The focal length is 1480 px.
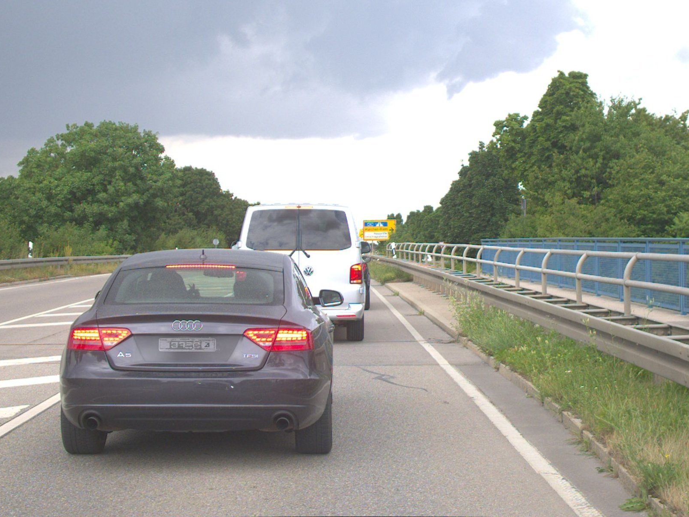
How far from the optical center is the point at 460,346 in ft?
65.8

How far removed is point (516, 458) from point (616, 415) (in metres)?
0.77

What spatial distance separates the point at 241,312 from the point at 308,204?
1136 cm

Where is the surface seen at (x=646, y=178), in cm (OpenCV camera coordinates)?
(1011, -266, 4930)

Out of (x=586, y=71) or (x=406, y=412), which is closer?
(x=406, y=412)

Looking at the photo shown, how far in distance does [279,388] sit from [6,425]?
3.48 meters

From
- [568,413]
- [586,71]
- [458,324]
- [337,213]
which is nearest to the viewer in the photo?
[568,413]

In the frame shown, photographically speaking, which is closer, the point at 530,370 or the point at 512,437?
the point at 512,437

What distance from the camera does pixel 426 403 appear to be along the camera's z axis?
521 inches

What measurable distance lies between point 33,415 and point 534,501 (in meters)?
5.26

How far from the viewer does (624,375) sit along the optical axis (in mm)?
11996

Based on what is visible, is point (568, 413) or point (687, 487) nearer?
point (687, 487)

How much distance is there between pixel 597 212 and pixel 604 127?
331cm

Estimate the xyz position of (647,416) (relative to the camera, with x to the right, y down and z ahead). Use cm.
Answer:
(202, 104, 982)

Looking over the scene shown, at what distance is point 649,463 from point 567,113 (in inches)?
1856

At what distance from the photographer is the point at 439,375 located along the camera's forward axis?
52.5 feet

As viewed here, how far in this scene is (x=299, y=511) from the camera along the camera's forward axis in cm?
810

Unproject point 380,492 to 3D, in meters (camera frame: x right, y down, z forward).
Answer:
(0.21, 1.38, 8.74)

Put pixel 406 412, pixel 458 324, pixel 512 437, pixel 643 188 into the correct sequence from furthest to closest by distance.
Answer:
pixel 643 188
pixel 458 324
pixel 406 412
pixel 512 437

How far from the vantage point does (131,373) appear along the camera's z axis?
915cm

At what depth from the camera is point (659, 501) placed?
803cm

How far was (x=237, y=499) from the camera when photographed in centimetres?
846

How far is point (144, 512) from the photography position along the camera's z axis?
26.6ft
